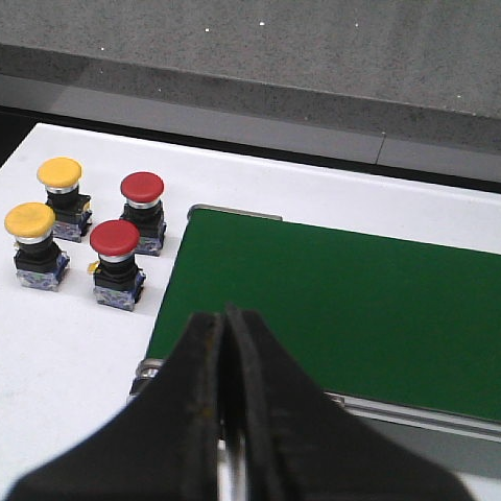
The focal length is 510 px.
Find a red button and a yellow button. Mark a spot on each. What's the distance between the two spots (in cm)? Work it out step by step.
Red button: pixel (142, 187), depth ~ 44.5 cm
Yellow button: pixel (30, 219), depth ~ 40.7 cm
Gap in the image plane ~ 8.7 cm
Depth gap = 44.5 - 40.7 = 3.8 cm
Total distance = sqrt(gap in the image plane**2 + depth gap**2) = sqrt(8.7**2 + 3.8**2) = 9.5 cm
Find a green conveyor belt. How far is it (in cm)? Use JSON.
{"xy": [411, 324], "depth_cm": 36.5}
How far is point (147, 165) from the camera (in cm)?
59.2
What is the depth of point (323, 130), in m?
0.581
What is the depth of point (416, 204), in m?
0.570
